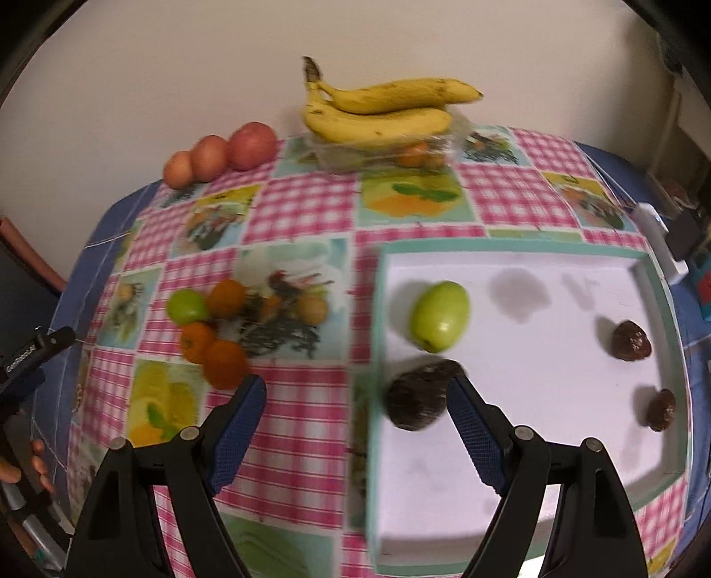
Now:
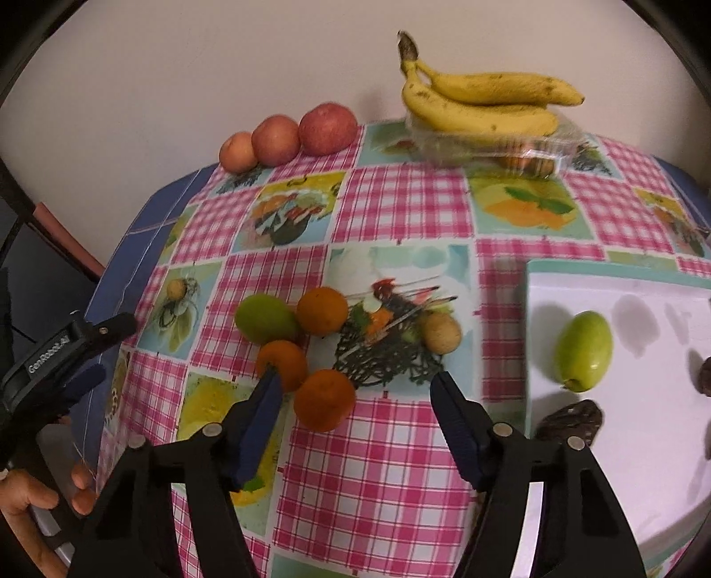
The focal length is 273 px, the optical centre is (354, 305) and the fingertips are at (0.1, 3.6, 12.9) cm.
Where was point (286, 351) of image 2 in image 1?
[198, 331]
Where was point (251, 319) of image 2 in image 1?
[177, 308]
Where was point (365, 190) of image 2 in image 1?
[273, 199]
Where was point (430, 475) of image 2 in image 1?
[306, 426]
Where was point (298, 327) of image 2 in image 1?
[211, 313]
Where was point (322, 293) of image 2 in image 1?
[226, 284]
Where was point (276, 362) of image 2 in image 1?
[191, 340]
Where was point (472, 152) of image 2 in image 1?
[365, 157]
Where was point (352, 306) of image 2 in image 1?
[253, 294]
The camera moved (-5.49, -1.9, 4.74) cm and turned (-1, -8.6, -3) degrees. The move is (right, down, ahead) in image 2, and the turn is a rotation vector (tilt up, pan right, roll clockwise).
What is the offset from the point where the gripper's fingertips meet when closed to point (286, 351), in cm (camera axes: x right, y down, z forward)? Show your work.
Same point in image 1: (198, 331)
Lens distortion: too large to triangulate
Depth ≈ 16.9 cm
Right of the camera ≈ -4.3 cm
Down from the camera ≈ 3.0 cm
From the fingertips = (right, down, depth) - fingertips = (-4.3, 3.0, 16.9) - (0.1, 3.6, 12.9) = (-4.4, -0.6, 4.0) cm
Is that point where the fingertips would close? no
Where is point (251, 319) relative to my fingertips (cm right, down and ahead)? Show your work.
Same point in image 1: (177, 308)
Lens distortion: too large to triangulate
Depth ≈ 18.5 cm
Right of the camera ≈ -7.3 cm
Down from the camera ≈ 1.0 cm
From the fingertips = (right, down, depth) - fingertips = (-7.3, 1.0, 18.5) - (0.1, 3.6, 12.9) = (-7.4, -2.6, 5.6) cm
Is that point where the fingertips would close? no
